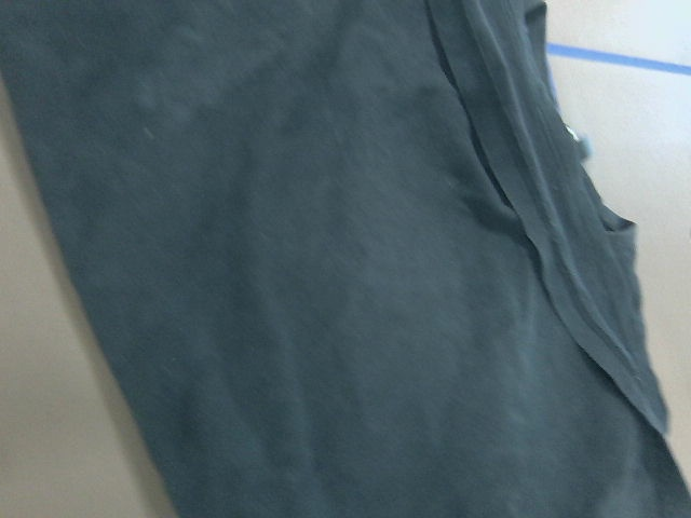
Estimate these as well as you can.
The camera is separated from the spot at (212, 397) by 23.0 centimetres.
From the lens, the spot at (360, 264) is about 27.8 centimetres away.
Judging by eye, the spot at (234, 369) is 23.7 centimetres from the camera.
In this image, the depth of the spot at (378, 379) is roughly 27.1 centimetres.
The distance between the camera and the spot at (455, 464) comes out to 28.0 centimetres.
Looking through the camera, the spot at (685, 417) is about 40.0 centimetres away.
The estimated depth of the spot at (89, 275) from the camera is 21.8 centimetres.
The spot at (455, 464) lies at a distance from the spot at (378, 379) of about 6.6 centimetres.
